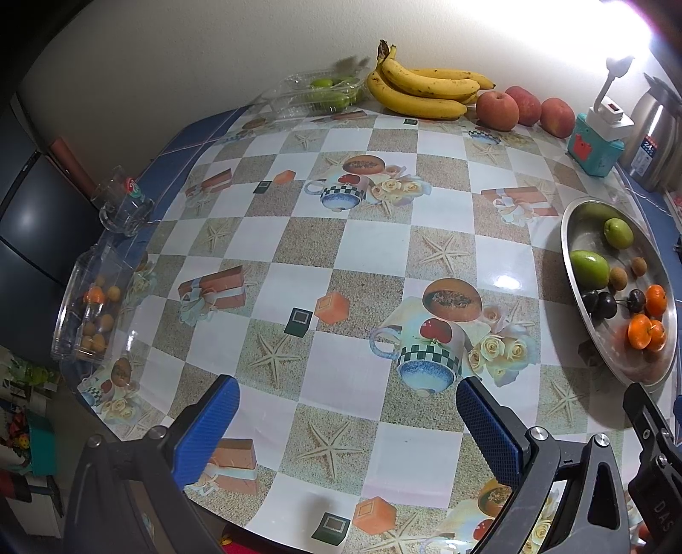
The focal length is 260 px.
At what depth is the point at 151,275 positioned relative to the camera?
293 millimetres

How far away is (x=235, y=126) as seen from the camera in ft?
1.41

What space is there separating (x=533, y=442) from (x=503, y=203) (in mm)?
271

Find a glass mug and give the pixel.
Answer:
[124,205]

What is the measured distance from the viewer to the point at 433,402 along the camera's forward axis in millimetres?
183

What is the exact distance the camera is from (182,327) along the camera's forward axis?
248mm

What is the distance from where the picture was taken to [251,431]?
7.59 inches

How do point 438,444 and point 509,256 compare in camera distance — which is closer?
point 438,444

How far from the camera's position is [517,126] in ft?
1.01

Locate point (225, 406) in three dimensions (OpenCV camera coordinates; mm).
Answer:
(-48, 43, 91)

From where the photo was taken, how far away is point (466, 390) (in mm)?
98

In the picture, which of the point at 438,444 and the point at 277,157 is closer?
the point at 438,444

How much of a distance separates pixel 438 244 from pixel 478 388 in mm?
175

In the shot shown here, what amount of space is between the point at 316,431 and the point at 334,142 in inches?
14.17

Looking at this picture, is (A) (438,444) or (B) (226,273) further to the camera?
(B) (226,273)

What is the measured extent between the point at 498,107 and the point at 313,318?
1.326 feet

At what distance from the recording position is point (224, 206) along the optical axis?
0.32 meters

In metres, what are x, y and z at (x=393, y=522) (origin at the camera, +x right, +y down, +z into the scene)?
(0.036, 0.167, 0.142)
